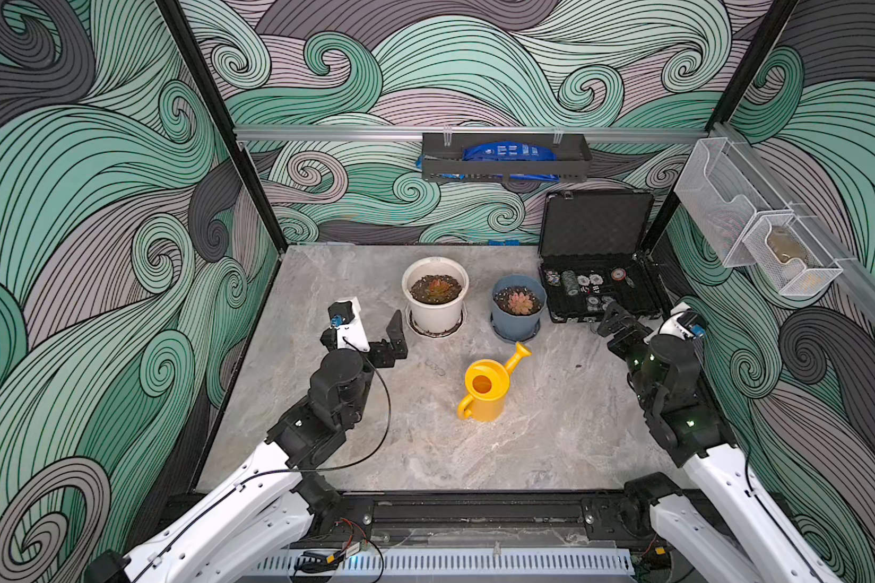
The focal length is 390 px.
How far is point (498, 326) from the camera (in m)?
0.999
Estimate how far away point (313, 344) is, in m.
1.004
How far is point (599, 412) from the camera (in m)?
0.890
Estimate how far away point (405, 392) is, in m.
0.920
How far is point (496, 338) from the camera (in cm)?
101.1
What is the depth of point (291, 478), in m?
0.499
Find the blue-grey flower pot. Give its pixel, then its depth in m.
(519, 328), 0.968 m
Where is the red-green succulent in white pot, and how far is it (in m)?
(431, 289), 0.979 m
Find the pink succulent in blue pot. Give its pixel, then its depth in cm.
(519, 303), 95.8 cm
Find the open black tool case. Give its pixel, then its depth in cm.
(591, 242), 112.3 cm
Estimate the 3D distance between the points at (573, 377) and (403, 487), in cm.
46.4
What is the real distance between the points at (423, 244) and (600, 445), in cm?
75.9
